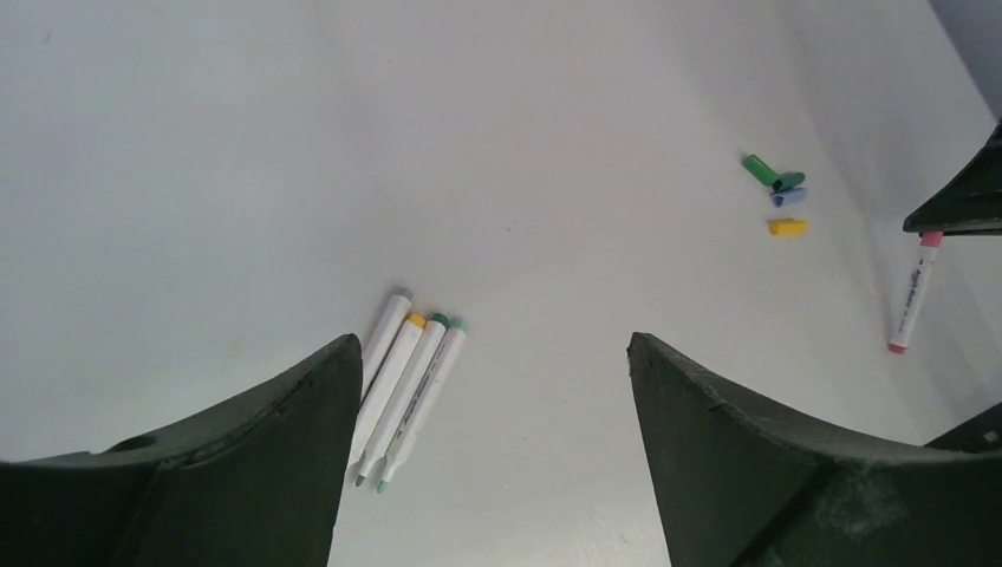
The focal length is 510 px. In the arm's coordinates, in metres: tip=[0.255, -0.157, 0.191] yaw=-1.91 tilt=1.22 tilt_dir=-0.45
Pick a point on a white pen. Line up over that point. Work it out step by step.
White pen: at (418, 410)
Where the gripper would land: (417, 402)
Error right in the image ~ 0.001 m
Error up in the image ~ -0.005 m
Image right, in the arm's axes = (cos(yaw), sin(yaw)) = (cos(-1.91), sin(-1.91)) = (-0.333, -0.943)
Image up, in the arm's axes = (-sin(yaw), cos(yaw)) = (0.943, -0.333)
Move = error right * image right + error up * image up = 0.001 * (-0.333, -0.943) + (-0.005) * (0.943, -0.333) = (-0.005, 0.001) m
Target = tip + move = (0.255, -0.157) + (-0.005, 0.001) = (0.250, -0.156) m
Length of the move = sqrt((-0.005)**2 + 0.001**2) = 0.005 m
Lined up already (within 0.02 m)? 0.005 < 0.02, so yes
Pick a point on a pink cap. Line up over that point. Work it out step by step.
Pink cap: at (934, 236)
Where the gripper would land: (417, 402)
Error right in the image ~ 0.411 m
Error up in the image ~ 0.137 m
Image right, in the arm's axes = (cos(yaw), sin(yaw)) = (cos(-1.91), sin(-1.91)) = (-0.333, -0.943)
Image up, in the arm's axes = (-sin(yaw), cos(yaw)) = (0.943, -0.333)
Move = error right * image right + error up * image up = 0.411 * (-0.333, -0.943) + 0.137 * (0.943, -0.333) = (-0.008, -0.433) m
Target = tip + move = (0.255, -0.157) + (-0.008, -0.433) = (0.247, -0.590) m
Length of the move = sqrt((-0.008)**2 + (-0.433)**2) = 0.433 m
Lined up already (within 0.02 m)? 0.433 >= 0.02, so no
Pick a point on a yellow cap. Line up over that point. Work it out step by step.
Yellow cap: at (787, 227)
Where the gripper would land: (417, 402)
Error right in the image ~ 0.305 m
Error up in the image ~ 0.152 m
Image right, in the arm's axes = (cos(yaw), sin(yaw)) = (cos(-1.91), sin(-1.91)) = (-0.333, -0.943)
Image up, in the arm's axes = (-sin(yaw), cos(yaw)) = (0.943, -0.333)
Move = error right * image right + error up * image up = 0.305 * (-0.333, -0.943) + 0.152 * (0.943, -0.333) = (0.042, -0.338) m
Target = tip + move = (0.255, -0.157) + (0.042, -0.338) = (0.297, -0.495) m
Length of the move = sqrt(0.042**2 + (-0.338)**2) = 0.341 m
Lined up already (within 0.02 m)? 0.341 >= 0.02, so no
